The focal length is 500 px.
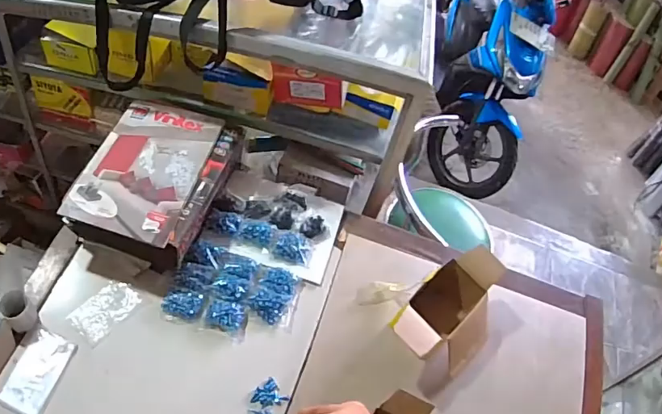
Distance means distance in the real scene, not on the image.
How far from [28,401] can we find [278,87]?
2.545 feet

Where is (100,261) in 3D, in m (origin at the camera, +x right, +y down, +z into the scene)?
(-0.424, 0.103, 0.849)

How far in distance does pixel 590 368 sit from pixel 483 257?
1.239ft

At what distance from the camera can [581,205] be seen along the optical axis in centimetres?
275.2

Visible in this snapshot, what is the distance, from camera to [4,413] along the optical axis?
2.084 ft

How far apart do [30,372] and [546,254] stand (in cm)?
212.2

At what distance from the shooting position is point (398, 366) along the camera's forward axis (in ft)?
2.883

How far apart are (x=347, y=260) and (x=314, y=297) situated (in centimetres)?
11.1

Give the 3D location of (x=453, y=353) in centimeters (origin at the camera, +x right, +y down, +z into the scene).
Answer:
(22.5, 25.2, 83.6)

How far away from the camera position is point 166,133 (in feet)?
3.104

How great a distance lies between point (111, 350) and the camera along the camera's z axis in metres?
0.764

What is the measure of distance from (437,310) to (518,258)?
1255mm

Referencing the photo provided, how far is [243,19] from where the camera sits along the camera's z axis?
1.049 meters

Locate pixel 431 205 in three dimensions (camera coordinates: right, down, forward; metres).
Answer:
(0.355, -0.006, 1.727)

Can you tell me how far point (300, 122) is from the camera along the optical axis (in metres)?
1.140

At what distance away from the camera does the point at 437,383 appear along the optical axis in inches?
33.73

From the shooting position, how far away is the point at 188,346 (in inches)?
31.49
